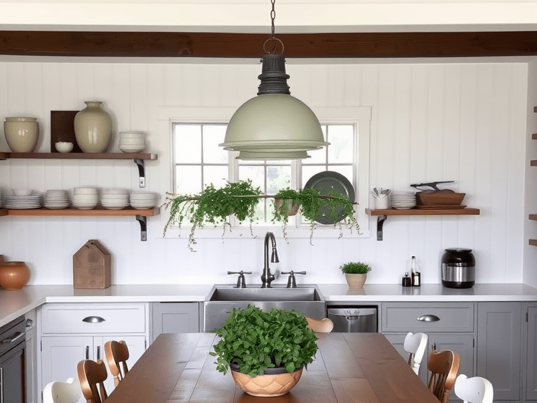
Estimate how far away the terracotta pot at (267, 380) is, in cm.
308.8
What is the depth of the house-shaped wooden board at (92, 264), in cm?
608.6
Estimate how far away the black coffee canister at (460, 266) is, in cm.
600.8
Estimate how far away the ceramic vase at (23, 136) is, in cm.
593.4
